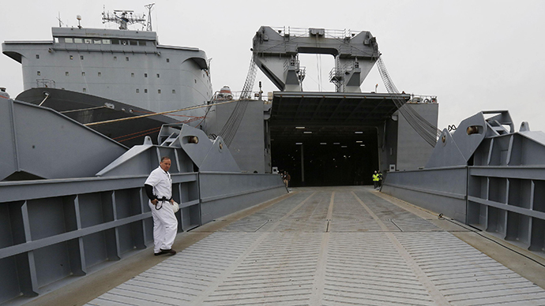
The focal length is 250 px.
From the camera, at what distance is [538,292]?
8.05 feet

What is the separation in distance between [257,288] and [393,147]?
19.9 meters

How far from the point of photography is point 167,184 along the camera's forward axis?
3.84 meters

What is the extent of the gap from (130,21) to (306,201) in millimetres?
22581

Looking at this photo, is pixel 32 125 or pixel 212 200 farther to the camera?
pixel 212 200

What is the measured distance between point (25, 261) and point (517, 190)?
22.3 ft

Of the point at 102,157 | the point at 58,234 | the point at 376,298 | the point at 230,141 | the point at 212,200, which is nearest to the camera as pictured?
the point at 376,298

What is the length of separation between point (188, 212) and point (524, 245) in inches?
241

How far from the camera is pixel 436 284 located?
2.66 m

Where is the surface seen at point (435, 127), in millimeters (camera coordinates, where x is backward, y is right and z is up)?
(-20062, 13151, 2070)

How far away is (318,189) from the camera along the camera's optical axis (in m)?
20.0

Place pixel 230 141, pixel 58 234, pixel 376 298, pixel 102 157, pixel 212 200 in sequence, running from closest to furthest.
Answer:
pixel 376 298
pixel 58 234
pixel 102 157
pixel 212 200
pixel 230 141

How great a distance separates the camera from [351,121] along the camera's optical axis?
20328 mm

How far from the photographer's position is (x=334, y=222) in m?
5.69

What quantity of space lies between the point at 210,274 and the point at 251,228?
7.65 ft

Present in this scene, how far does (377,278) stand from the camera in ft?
9.28

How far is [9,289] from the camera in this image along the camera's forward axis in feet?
8.24

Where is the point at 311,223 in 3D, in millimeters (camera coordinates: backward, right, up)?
(-5703, 896, -1620)

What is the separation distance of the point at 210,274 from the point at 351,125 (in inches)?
790

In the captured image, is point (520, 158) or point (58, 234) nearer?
point (58, 234)

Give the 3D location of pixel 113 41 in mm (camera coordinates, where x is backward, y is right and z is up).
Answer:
(-18656, -11933, 8380)

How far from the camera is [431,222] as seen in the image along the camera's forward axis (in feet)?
17.9
